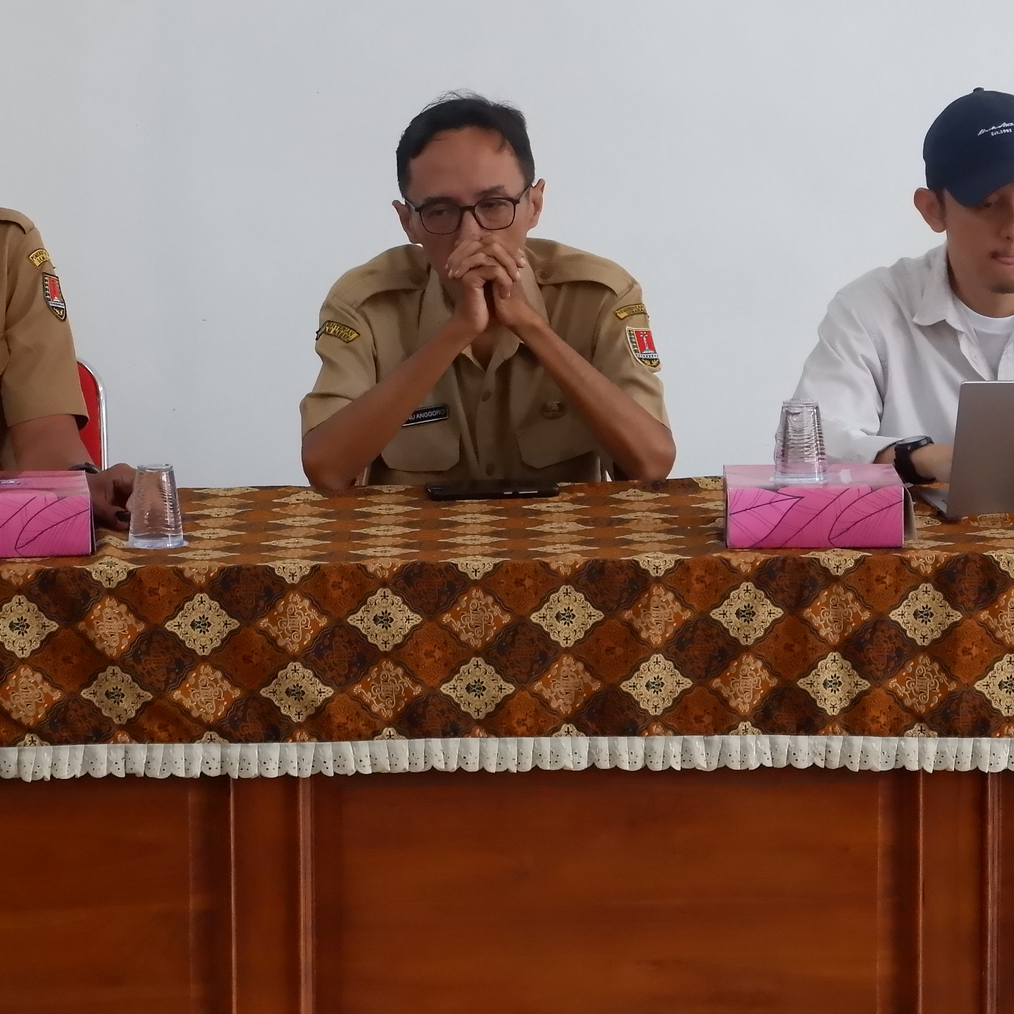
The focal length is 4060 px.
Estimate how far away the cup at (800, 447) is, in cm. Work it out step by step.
Edge pixels: (802, 399), (799, 485)
Physical span ~ 10.1 cm
Span in pixels = sqrt((802 - 799)**2 + (485 - 399)**2) = 86 px
Distance from the camera = focal length * physical span / span in pixels = 4060 * 10.1 / 86 = 476.8 cm
